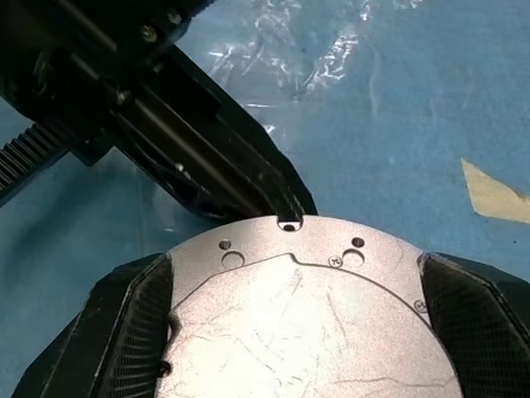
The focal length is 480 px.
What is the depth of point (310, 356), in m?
0.085
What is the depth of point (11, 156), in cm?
12.7
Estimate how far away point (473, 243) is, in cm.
16.4
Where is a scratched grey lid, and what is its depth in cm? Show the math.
Pixel: (310, 395)
Edges: (171, 364), (450, 364)
Apparent size = 450 - 171 = 279 px
Physical size ≈ 4.9 cm
Depth = focal length * physical size / apparent size = 480 * 4.9 / 279 = 8.4 cm
